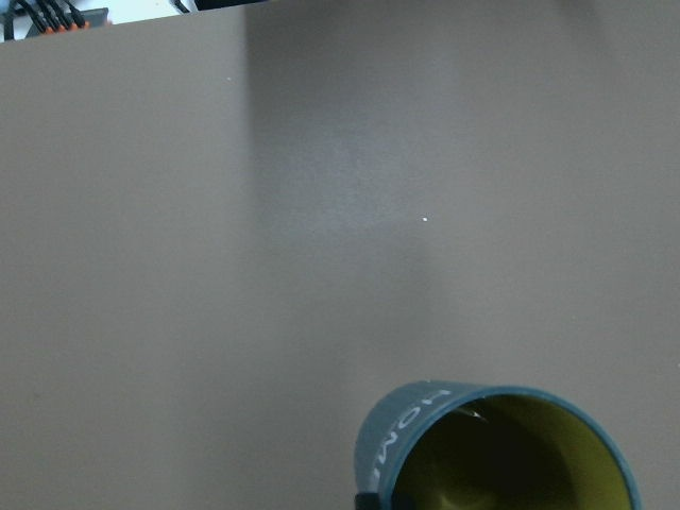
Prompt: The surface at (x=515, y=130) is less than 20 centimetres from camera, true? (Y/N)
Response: N.

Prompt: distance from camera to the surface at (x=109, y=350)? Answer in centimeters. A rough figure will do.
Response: 40 centimetres.

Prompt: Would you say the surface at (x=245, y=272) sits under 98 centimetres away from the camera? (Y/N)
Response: Y.

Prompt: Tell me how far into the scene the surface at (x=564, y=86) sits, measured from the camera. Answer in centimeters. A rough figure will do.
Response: 44 centimetres.

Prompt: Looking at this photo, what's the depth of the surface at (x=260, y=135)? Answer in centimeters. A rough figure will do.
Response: 44 centimetres.

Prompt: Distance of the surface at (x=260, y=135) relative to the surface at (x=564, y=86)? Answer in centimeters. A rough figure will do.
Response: 28 centimetres.

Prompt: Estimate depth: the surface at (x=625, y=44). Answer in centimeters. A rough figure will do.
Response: 45 centimetres.

